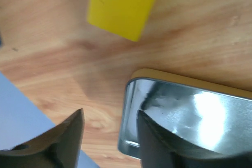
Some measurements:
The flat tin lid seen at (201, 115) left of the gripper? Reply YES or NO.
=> NO
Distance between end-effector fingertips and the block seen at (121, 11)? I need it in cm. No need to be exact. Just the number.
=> 9
